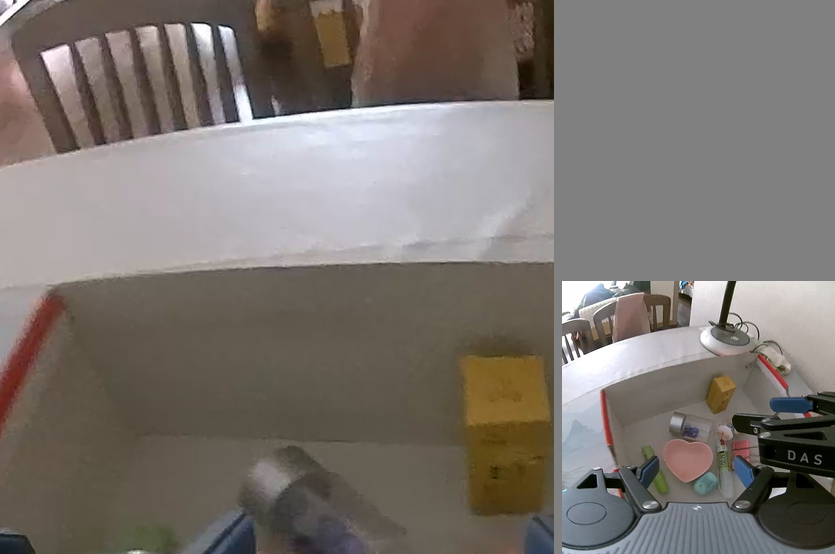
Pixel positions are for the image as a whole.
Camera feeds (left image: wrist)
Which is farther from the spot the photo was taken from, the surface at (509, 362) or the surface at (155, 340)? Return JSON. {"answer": "surface at (155, 340)"}
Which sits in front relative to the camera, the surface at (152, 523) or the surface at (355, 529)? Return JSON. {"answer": "surface at (355, 529)"}
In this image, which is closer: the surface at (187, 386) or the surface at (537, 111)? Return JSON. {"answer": "surface at (187, 386)"}
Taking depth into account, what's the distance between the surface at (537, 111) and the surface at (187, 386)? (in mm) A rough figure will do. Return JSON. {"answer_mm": 345}
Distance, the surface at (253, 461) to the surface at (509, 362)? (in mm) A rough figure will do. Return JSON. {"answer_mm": 134}
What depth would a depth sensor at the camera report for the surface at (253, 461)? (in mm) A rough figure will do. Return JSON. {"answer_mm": 318}
